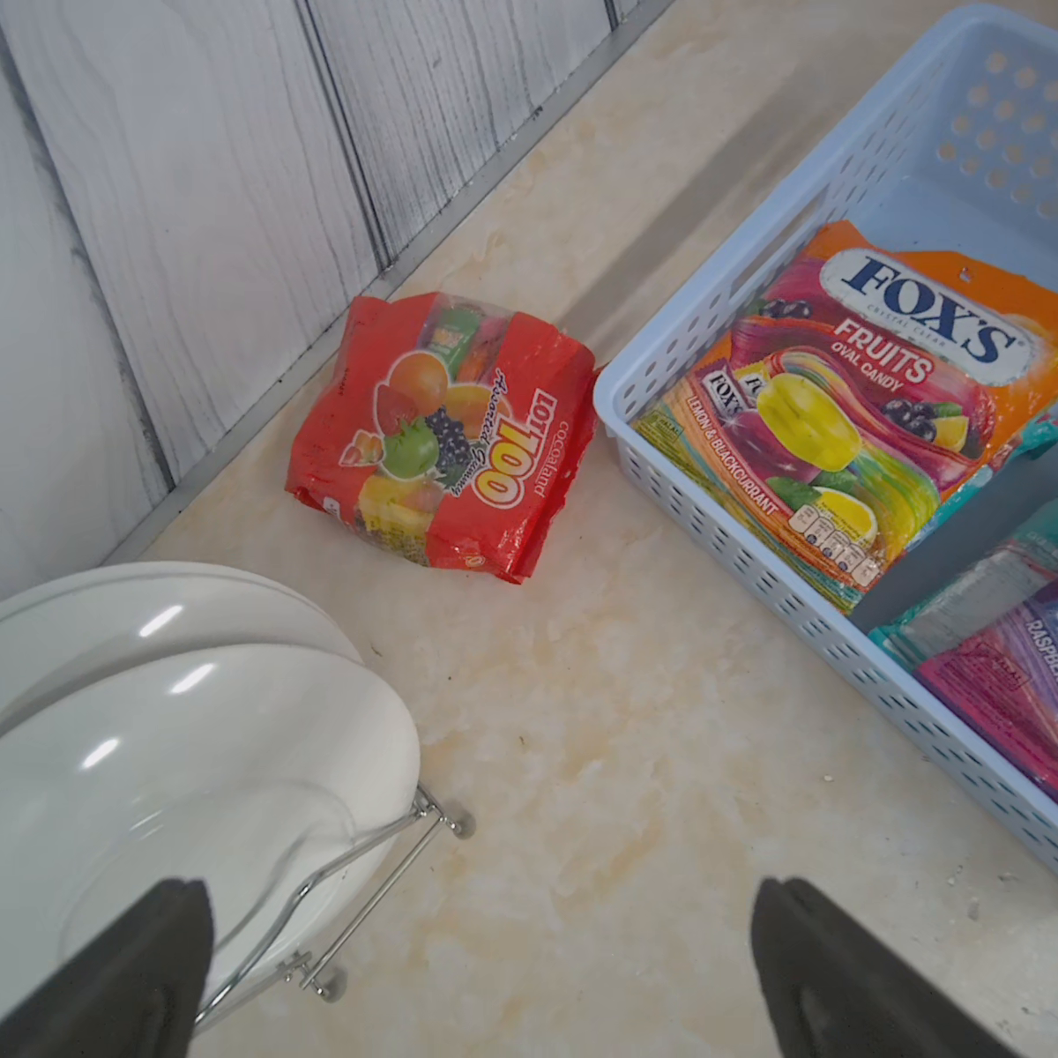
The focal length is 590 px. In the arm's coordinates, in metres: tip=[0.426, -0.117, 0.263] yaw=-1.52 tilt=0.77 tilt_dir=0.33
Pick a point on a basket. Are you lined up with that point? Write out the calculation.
Basket: at (1016, 152)
Where the gripper would land if lowered straight down: (580, 778)
Error right in the image ≈ 0.229 m
Error up in the image ≈ 0.280 m
Image right, in the arm's axes = (cos(yaw), sin(yaw)) = (cos(-1.52), sin(-1.52)) = (0.051, -0.999)
Image up, in the arm's axes = (-sin(yaw), cos(yaw)) = (0.999, 0.051)
Move = error right × image right + error up × image up = 0.229 × (0.051, -0.999) + 0.280 × (0.999, 0.051) = (0.291, -0.214) m
New position = tip + move = (0.426, -0.117) + (0.291, -0.214) = (0.717, -0.331) m
Distance to move = √(0.291² + (-0.214)²) = 0.361 m
Lined up (within 0.02 m)? 0.361 ≥ 0.02, so no
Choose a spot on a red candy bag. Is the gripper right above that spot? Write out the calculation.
Red candy bag: at (451, 424)
Where the gripper would land if lowered straight down: (580, 778)
Error right in the image ≈ -0.056 m
Error up in the image ≈ 0.179 m
Image right, in the arm's axes = (cos(yaw), sin(yaw)) = (cos(-1.52), sin(-1.52)) = (0.051, -0.999)
Image up, in the arm's axes = (-sin(yaw), cos(yaw)) = (0.999, 0.051)
Move = error right × image right + error up × image up = -0.056 × (0.051, -0.999) + 0.179 × (0.999, 0.051) = (0.176, 0.065) m
New position = tip + move = (0.426, -0.117) + (0.176, 0.065) = (0.602, -0.052) m
Distance to move = √(0.176² + 0.065²) = 0.188 m
Lined up (within 0.02 m)? 0.188 ≥ 0.02, so no
